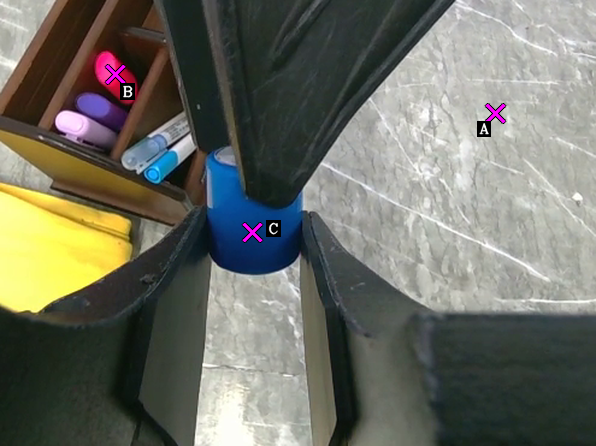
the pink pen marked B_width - 22 millimeters.
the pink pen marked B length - 38 millimeters.
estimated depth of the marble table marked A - 442 millimeters.
